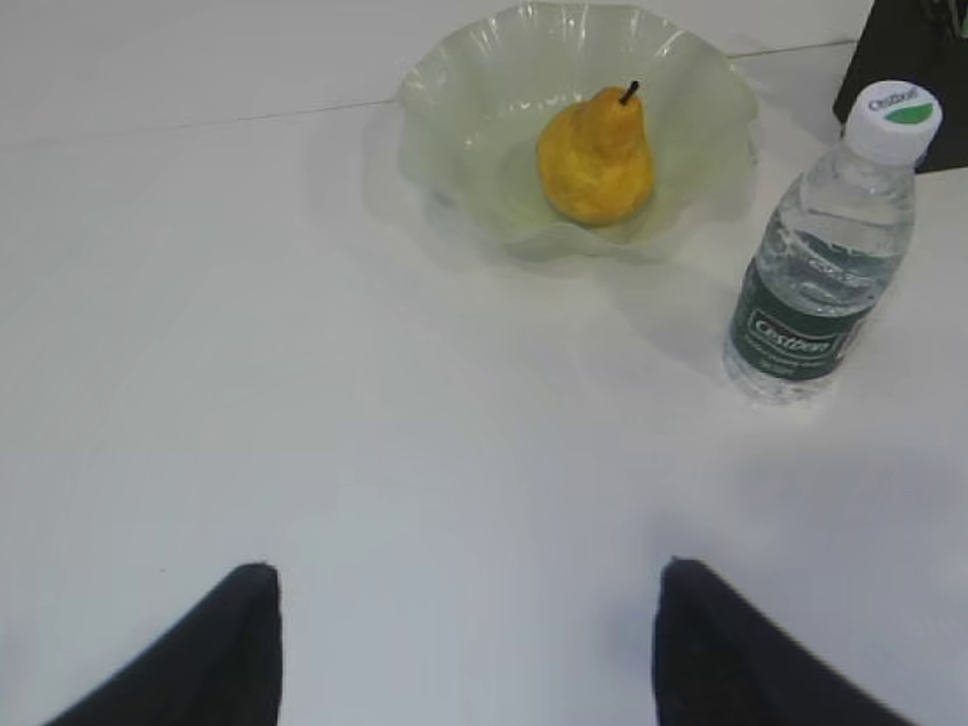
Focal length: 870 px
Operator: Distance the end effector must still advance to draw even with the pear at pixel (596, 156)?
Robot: around 411 millimeters
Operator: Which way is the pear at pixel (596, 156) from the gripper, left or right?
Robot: right
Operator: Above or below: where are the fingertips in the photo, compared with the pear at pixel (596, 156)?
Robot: below
